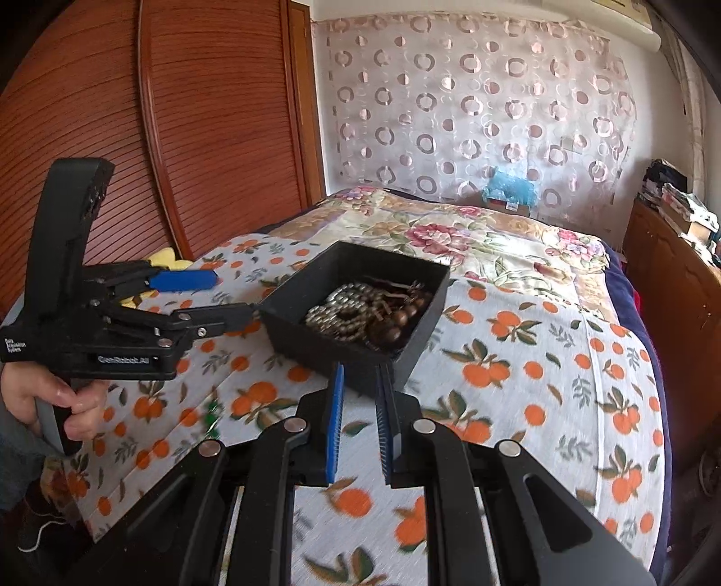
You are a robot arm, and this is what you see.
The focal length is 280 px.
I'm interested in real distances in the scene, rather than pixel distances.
Euclidean the point at 427,208–the point at 539,401: 121.8 centimetres.
front-most of the point at 144,162, the point at 539,401: The point at 539,401.
the point at 450,522 ↔ the point at 144,162 distance: 101.3 centimetres.
